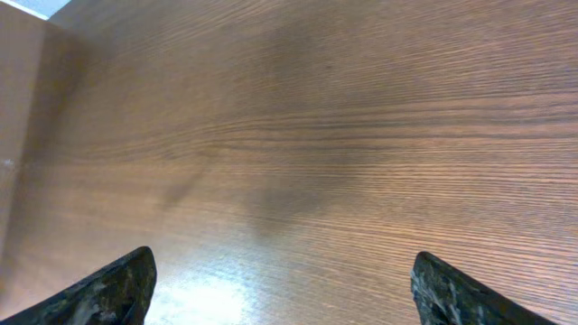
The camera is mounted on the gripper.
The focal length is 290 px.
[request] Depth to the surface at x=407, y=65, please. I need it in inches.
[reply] 9.3 in
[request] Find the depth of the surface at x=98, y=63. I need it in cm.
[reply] 58.0 cm
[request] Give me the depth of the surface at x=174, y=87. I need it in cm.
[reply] 41.9 cm
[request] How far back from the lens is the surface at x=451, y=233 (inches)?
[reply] 8.0 in
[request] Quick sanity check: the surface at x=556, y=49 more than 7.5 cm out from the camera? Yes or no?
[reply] Yes
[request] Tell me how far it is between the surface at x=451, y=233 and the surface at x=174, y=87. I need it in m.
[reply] 0.383 m
